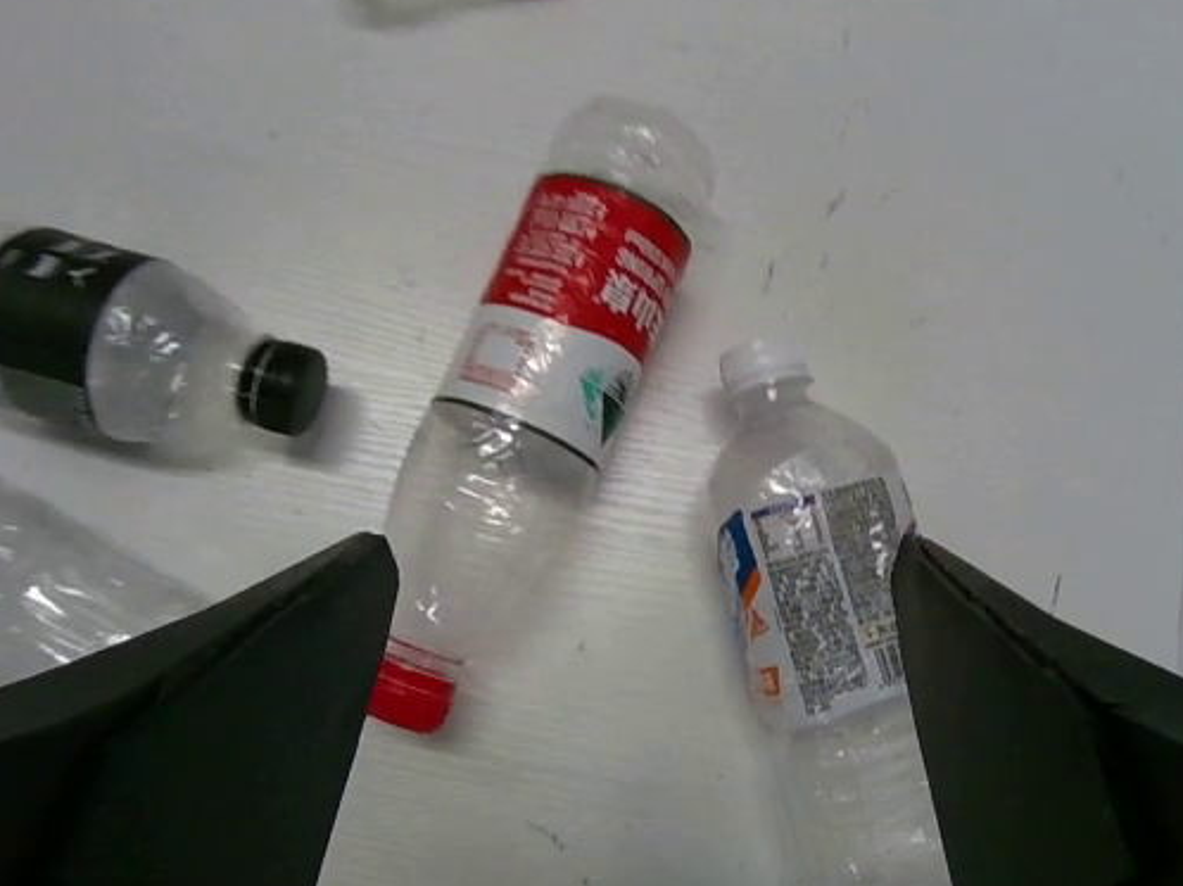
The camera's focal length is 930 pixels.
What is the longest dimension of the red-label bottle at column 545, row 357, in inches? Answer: It measures roughly 8.9in.
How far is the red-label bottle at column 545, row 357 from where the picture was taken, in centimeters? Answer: Depth: 30.0cm.
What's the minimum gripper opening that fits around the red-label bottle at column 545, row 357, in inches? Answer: I'd say 2.4in.
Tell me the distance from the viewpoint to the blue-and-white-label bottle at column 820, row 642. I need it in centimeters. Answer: That's 28.9cm.
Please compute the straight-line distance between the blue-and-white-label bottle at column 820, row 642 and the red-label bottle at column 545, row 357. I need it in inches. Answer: That's roughly 4.9in.
